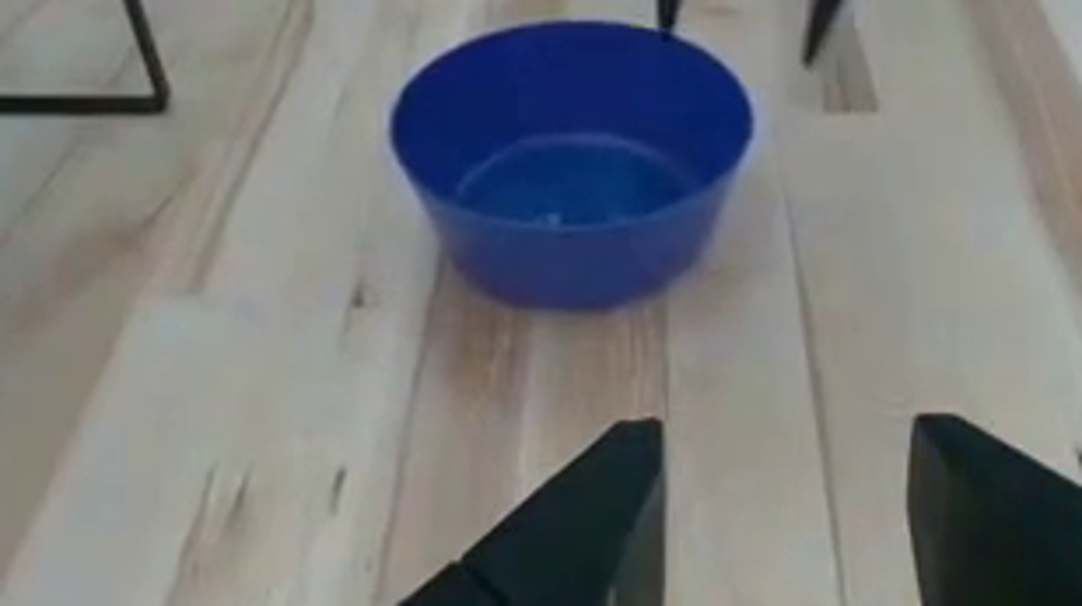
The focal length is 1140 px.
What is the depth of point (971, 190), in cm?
42.8
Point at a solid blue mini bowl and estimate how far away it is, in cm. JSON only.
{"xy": [572, 124], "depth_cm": 43.6}
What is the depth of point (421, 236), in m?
0.401
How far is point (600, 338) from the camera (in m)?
0.366
